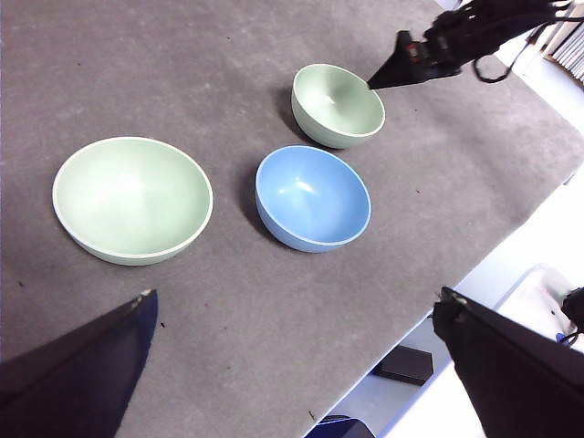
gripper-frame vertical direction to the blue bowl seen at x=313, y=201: down
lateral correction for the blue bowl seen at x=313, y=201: right: 2 cm
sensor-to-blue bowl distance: 52 cm
